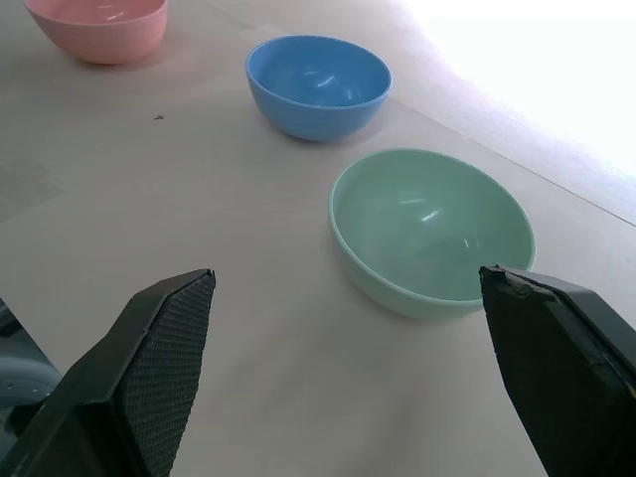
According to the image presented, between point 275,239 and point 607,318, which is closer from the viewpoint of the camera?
point 607,318

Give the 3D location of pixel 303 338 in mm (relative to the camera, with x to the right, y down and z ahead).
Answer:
(-5, 59, 232)

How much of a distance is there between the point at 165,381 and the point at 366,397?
0.164 metres

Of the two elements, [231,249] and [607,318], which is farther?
[231,249]

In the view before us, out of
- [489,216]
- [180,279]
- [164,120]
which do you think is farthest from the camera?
[164,120]

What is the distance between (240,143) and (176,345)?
289 millimetres

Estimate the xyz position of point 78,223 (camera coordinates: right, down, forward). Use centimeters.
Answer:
(-16.7, -1.1, 27.7)

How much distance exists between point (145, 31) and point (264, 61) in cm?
12.6

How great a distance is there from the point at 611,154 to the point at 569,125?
0.175 ft

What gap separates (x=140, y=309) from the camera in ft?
0.242

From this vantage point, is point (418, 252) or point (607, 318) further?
point (418, 252)

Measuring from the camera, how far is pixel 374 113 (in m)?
0.337

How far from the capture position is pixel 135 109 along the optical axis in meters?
0.361

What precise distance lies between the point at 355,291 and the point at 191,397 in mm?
180

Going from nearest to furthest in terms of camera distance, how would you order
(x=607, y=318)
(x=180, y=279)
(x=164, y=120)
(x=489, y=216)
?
(x=607, y=318) → (x=180, y=279) → (x=489, y=216) → (x=164, y=120)

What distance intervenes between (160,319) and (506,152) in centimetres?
39.5

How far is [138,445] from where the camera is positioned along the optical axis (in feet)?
0.201

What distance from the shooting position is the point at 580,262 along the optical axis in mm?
297

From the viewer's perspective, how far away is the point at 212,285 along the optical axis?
0.101 meters

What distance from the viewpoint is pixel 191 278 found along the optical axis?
3.56 inches

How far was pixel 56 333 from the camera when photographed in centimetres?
22.7

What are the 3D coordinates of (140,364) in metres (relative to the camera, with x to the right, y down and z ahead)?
(-0.027, 0.020, 0.062)

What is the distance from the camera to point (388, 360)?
0.741 ft
